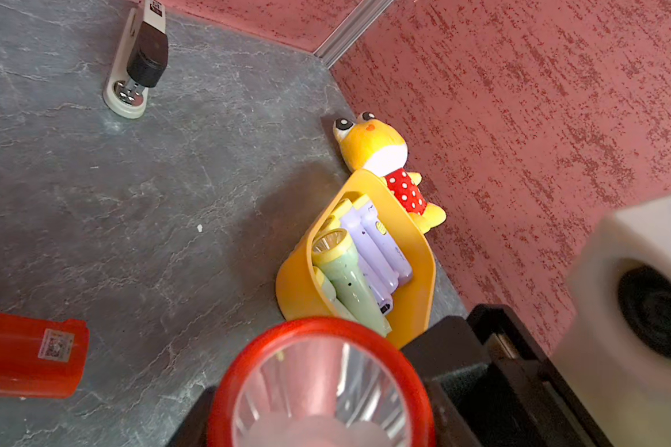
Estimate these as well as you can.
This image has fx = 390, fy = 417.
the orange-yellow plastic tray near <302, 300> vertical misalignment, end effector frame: down: 6 in
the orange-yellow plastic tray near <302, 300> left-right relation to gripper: left
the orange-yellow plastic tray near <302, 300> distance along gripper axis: 8 in
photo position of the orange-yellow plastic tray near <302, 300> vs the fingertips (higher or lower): higher
